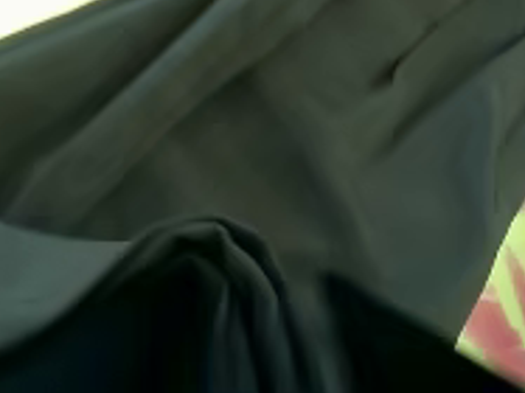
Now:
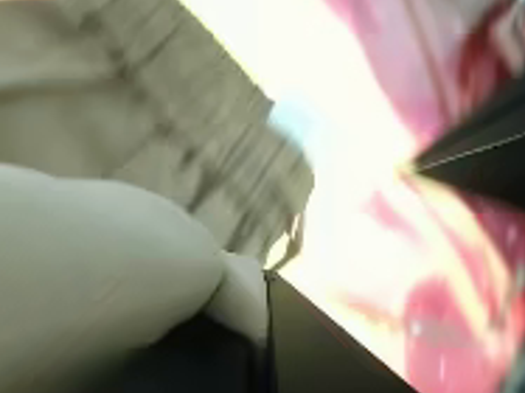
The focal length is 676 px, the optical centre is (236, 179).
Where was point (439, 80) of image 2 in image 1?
out of view
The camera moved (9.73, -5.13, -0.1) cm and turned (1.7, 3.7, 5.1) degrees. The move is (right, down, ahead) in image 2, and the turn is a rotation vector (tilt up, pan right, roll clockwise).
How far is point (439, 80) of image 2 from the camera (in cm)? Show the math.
Same point in image 1: out of view, so can't triangulate
Depth ≈ 58.9 cm
